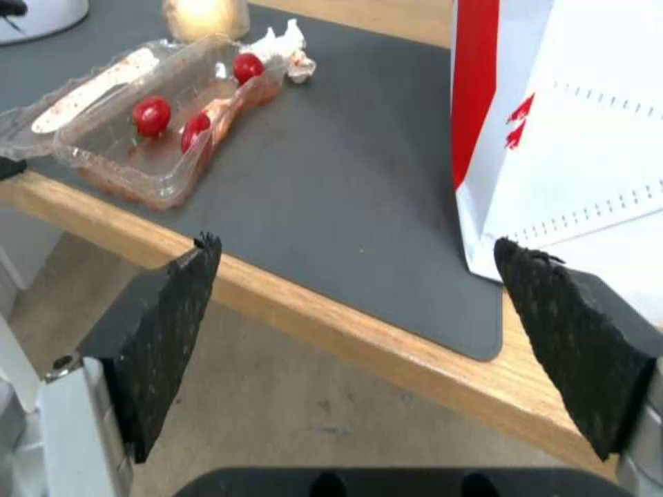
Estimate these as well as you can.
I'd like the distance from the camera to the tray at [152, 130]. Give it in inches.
11.2 inches

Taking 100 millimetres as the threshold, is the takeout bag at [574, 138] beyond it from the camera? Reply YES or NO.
YES

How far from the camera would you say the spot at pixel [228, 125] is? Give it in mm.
298 millimetres

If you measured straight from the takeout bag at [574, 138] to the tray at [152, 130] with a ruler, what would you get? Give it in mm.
301 millimetres

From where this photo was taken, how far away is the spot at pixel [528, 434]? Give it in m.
0.181 metres

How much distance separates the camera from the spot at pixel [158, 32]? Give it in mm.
432 millimetres

